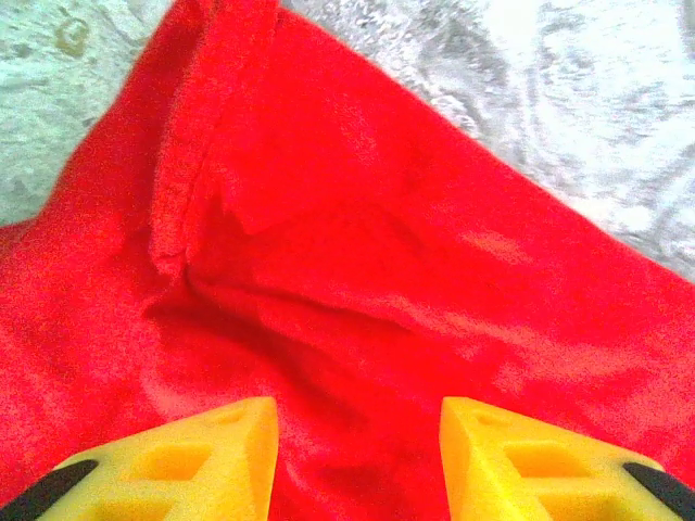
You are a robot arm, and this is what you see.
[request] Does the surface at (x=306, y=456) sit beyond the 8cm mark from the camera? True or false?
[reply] True
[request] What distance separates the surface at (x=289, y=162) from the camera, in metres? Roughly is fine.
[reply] The surface at (x=289, y=162) sits 0.10m from the camera.
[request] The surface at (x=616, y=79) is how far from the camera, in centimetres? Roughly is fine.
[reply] Seen from the camera, the surface at (x=616, y=79) lies at a depth of 12cm.
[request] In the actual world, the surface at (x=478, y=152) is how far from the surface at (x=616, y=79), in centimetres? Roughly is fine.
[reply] The actual distance between the surface at (x=478, y=152) and the surface at (x=616, y=79) is close to 5cm.
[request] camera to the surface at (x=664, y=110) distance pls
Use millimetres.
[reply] In camera coordinates, the surface at (x=664, y=110) has a depth of 122mm.
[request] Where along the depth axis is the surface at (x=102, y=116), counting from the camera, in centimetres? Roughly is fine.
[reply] Measured from the camera, the surface at (x=102, y=116) is 10cm away.
